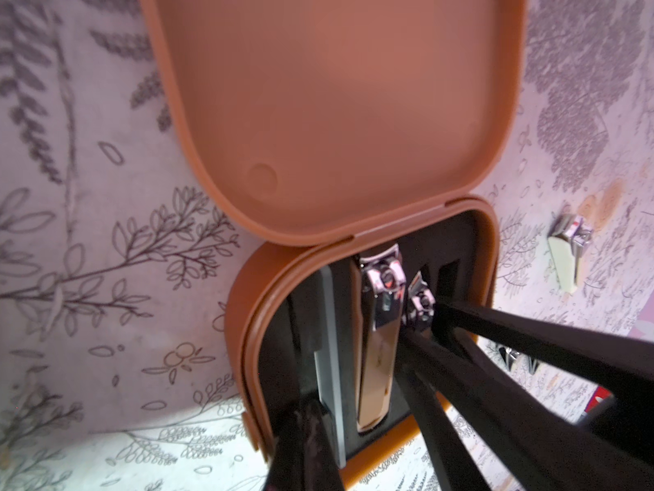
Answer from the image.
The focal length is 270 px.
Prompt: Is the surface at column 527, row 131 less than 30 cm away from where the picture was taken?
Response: Yes.

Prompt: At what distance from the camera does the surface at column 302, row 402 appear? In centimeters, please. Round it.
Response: 9

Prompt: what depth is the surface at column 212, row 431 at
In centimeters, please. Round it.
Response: 9

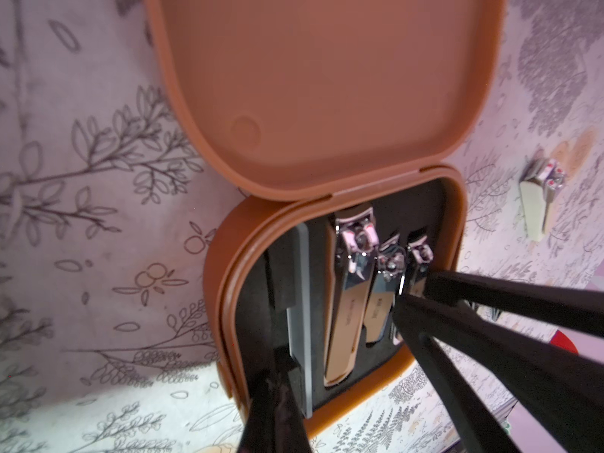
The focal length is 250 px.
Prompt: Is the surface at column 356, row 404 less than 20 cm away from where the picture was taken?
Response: Yes.

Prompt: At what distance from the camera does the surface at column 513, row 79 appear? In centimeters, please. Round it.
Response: 13

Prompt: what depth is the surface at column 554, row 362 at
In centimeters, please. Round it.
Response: 7

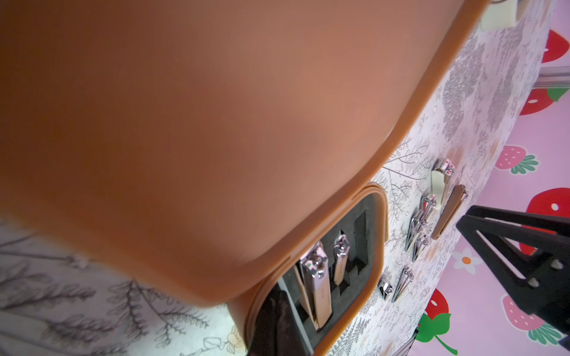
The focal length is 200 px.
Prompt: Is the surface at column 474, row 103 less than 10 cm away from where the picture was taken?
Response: No.

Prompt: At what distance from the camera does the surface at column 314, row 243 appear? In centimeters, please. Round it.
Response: 9

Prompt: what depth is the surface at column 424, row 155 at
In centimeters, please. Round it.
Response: 19

